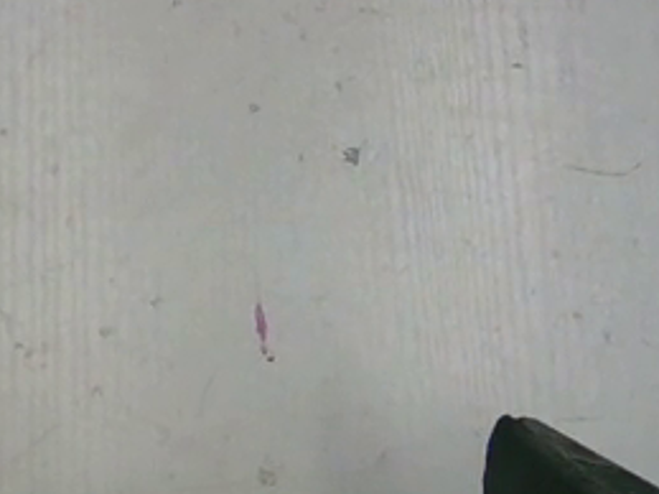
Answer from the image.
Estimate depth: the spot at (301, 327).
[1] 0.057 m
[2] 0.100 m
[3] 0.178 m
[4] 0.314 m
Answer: [4] 0.314 m
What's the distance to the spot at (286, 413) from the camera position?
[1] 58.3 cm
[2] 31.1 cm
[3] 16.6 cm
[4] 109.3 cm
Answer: [2] 31.1 cm
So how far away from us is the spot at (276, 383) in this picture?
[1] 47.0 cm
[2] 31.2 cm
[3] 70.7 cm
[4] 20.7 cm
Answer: [2] 31.2 cm
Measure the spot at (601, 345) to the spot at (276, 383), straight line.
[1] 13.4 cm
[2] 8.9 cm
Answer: [2] 8.9 cm
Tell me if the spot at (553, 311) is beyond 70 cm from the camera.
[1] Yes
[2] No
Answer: [2] No
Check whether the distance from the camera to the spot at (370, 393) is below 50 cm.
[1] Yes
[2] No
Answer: [1] Yes
